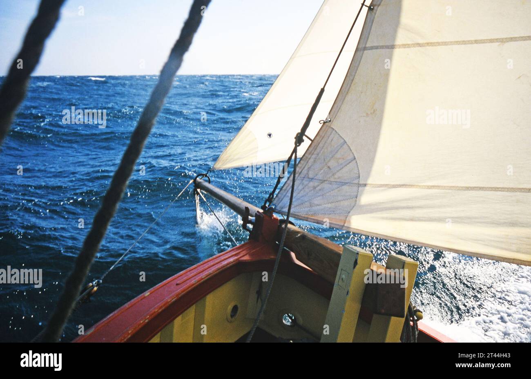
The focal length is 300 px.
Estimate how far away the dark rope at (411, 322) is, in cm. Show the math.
Edges: (411, 302), (401, 342)
Actual span ≈ 27.3 cm
Span in the image = √((411 − 401)² + (342 − 302)²) = 41 px
Distance = focal length × actual span / span in the image = 300 × 27.3 / 41 = 199.8 cm
